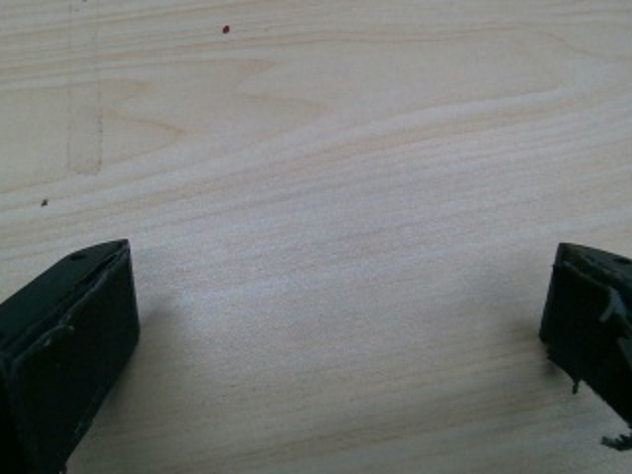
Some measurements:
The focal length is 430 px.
Operator: The point at (625, 91) is how far from the camera (cm)? No need to be exact. Reply in plain English.
Robot: It's about 18 centimetres away.
Operator: Work out which of the point at (20, 145) and the point at (178, 350) is closer to the camera. Reply in plain English.
Robot: Closer: the point at (178, 350)
Operator: The point at (593, 214) is how far from the camera (cm)? No need to be exact. Reply in plain English.
Robot: 15 centimetres, roughly.
Operator: Does the point at (309, 95) or the point at (435, 279) sit farther from the camera? Reply in plain English.
Robot: It's the point at (309, 95).
